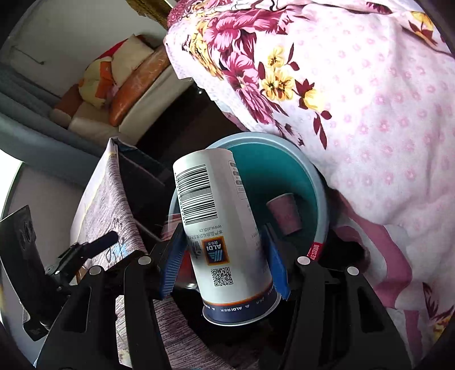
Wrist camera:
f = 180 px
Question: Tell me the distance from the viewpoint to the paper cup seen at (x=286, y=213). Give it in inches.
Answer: 14.4 in

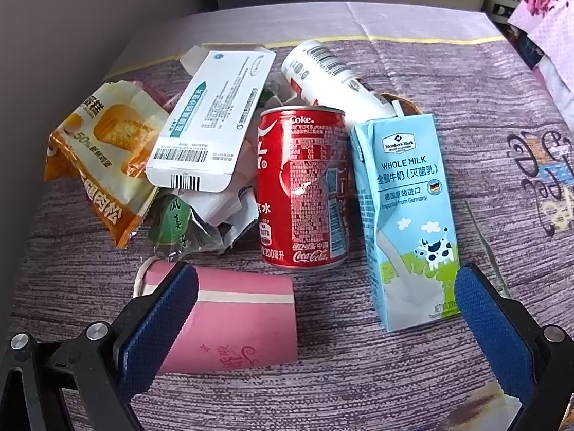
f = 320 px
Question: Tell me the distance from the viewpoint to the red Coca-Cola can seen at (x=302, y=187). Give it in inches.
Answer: 6.8 in

